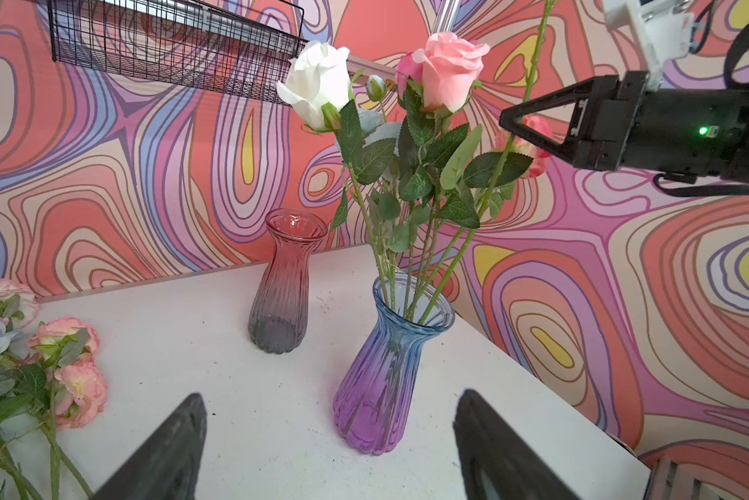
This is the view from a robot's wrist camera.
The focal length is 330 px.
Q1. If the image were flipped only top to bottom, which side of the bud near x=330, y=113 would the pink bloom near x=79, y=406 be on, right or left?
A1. left

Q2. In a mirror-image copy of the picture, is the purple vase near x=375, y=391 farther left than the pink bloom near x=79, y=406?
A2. yes

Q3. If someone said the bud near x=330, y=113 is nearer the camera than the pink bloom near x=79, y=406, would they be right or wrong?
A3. right

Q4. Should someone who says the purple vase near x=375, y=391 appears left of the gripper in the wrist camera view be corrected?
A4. yes

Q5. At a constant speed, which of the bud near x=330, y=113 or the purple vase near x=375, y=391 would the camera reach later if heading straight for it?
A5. the purple vase

